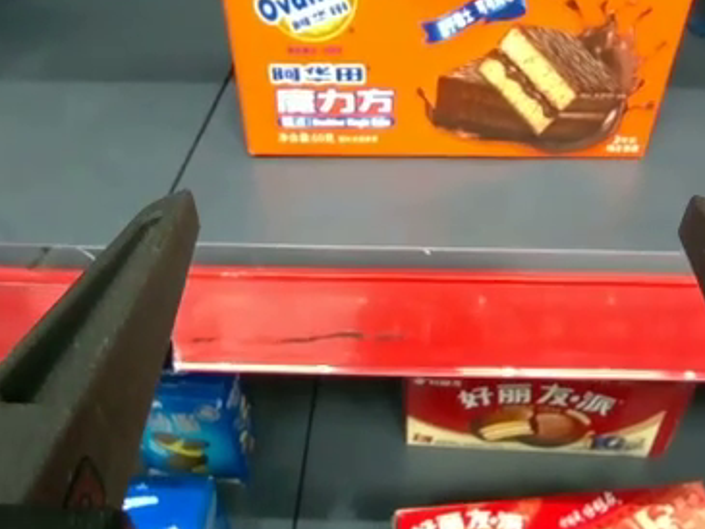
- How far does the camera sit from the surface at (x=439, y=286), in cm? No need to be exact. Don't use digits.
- twenty-three centimetres
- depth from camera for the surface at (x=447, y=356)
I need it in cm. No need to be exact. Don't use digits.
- twenty-five centimetres
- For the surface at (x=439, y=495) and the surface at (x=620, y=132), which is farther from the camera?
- the surface at (x=439, y=495)
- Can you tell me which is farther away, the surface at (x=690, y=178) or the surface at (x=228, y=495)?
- the surface at (x=228, y=495)
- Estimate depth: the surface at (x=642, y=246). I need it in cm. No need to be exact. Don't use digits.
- twenty-three centimetres
